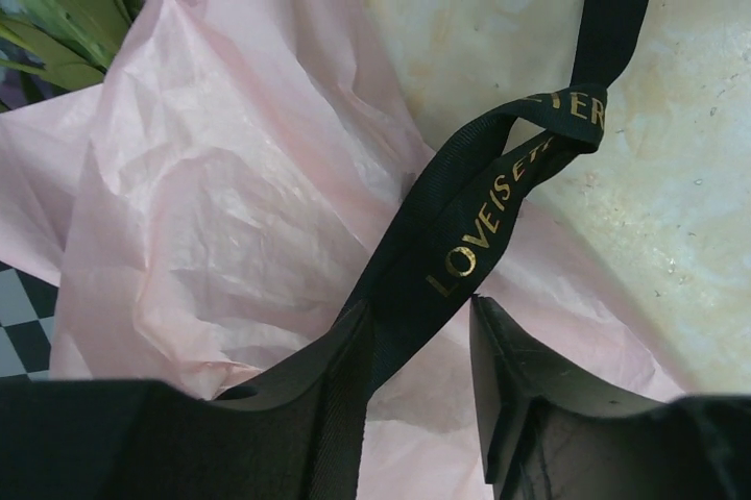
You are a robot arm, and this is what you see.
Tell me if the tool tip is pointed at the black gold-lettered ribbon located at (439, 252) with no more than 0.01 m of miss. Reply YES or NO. NO
